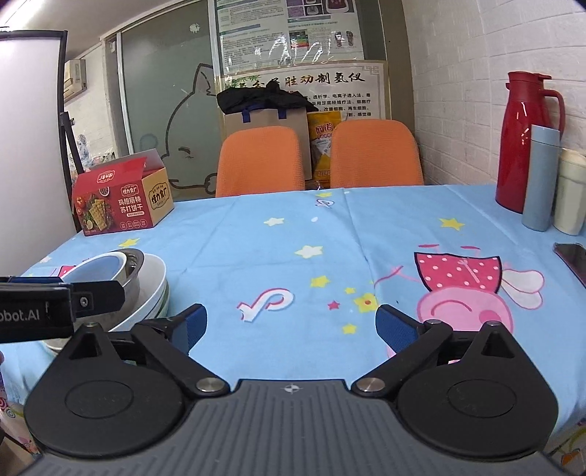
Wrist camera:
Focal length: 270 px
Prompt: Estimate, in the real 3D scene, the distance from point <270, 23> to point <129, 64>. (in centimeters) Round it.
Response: 101 cm

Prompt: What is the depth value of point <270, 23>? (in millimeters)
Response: 1169 mm

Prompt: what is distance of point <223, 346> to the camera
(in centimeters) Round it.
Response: 23 cm

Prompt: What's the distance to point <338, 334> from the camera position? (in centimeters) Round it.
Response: 24 cm

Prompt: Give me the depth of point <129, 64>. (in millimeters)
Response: 1332 mm

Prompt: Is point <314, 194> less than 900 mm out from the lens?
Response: yes

